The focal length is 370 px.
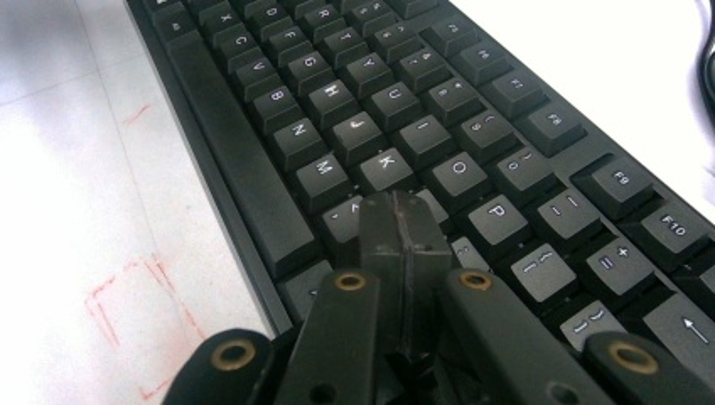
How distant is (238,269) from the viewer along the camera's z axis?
12.8 cm

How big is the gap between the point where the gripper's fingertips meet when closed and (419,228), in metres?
0.033

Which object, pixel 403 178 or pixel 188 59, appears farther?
pixel 188 59

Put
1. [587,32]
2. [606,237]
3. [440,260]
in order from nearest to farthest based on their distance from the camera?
[440,260]
[606,237]
[587,32]

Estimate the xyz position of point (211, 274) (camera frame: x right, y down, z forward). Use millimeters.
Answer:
(-51, 25, 128)

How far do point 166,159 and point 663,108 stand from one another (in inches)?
8.32

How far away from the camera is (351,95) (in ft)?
0.446

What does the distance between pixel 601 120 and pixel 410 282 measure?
0.432 feet

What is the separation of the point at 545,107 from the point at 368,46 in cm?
7.5

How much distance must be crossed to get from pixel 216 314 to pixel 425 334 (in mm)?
76

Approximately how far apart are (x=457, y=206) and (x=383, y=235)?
45 mm

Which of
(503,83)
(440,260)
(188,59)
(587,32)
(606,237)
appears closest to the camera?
(440,260)

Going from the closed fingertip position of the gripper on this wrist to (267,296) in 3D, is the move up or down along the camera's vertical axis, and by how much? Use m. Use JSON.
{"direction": "down", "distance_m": 0.022}

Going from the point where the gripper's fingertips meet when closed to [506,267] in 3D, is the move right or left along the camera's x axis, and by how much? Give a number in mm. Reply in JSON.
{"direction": "right", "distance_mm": 34}

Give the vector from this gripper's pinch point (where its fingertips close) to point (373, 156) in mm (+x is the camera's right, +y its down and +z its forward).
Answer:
(-3, -22, 14)

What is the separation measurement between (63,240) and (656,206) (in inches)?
7.99

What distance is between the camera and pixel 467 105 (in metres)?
0.131

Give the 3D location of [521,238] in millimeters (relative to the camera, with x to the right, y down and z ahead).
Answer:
(49, 11, 109)

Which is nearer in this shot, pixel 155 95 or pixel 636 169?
pixel 636 169

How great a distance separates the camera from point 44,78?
17.7 centimetres

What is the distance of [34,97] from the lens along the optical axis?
0.172 meters

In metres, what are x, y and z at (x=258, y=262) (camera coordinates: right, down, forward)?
(-0.030, 0.019, 0.114)

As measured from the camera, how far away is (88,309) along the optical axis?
124 millimetres

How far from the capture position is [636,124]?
0.499 ft

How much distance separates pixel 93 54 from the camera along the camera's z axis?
184 millimetres

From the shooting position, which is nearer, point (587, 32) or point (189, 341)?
point (189, 341)

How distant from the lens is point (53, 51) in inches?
7.31
